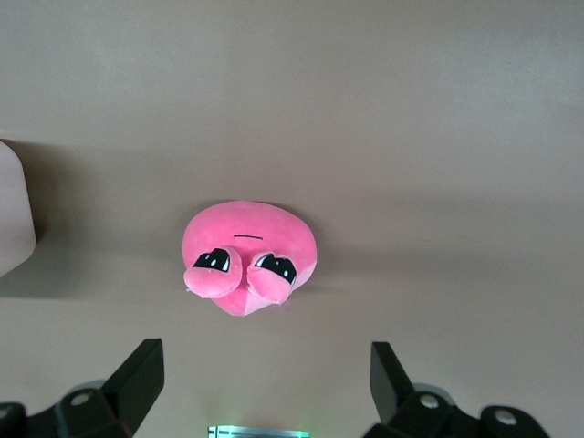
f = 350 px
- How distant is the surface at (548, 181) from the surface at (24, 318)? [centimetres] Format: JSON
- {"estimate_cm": 88.3}
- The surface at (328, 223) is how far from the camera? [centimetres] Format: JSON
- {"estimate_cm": 54.9}
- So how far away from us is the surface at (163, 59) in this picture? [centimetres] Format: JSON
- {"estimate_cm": 48.1}
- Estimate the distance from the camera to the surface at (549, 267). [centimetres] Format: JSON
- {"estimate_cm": 56.9}
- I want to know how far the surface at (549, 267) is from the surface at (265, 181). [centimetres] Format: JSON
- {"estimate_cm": 48.1}
